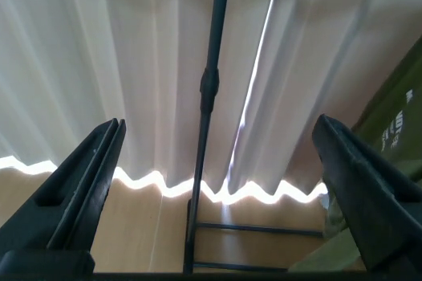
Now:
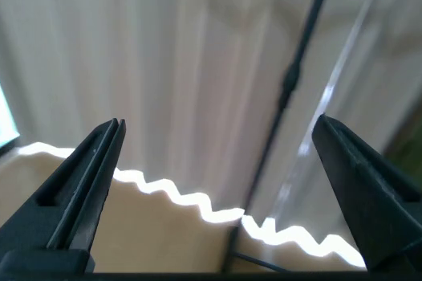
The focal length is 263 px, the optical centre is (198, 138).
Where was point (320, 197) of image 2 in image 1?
[265, 157]
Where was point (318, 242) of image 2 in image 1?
[271, 194]
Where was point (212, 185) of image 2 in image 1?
[163, 164]
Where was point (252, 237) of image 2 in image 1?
[210, 201]
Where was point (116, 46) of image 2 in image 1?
[11, 46]
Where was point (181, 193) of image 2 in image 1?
[133, 179]
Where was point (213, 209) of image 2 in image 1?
[169, 186]
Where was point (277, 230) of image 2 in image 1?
[231, 193]
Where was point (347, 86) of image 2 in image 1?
[273, 58]
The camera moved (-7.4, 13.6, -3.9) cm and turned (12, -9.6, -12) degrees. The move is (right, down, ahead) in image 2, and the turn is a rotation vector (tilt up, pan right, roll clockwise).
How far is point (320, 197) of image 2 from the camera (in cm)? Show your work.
Same point in image 1: (265, 157)
Lens distortion: small
With the camera's turn undone = (265, 157) rotated by (-12, 9.6, 12) degrees = (306, 237)
Parallax in y = 237 − 197 = 40 px
Pixels from centre = 237 − 138 = 99 px
Depth = (focal length × move down − pixels from centre × move ahead) ÷ parallax = (263 × 13.6 − 99 × (-3.9)) ÷ 40 = (3576.8 − (-386.1)) ÷ 40 = 3962.9 ÷ 40 = 99.1 cm
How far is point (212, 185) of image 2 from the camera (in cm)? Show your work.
Same point in image 1: (163, 164)
Lens distortion: small
With the camera's turn undone = (163, 164) rotated by (-12, 9.6, 12) degrees = (196, 217)
Parallax in y = 217 − 185 = 32 px
Pixels from centre = 217 − 138 = 79 px
Depth = (focal length × move down − pixels from centre × move ahead) ÷ parallax = (263 × 13.6 − 79 × (-3.9)) ÷ 32 = (3576.8 − (-308.1)) ÷ 32 = 3884.9 ÷ 32 = 121.4 cm
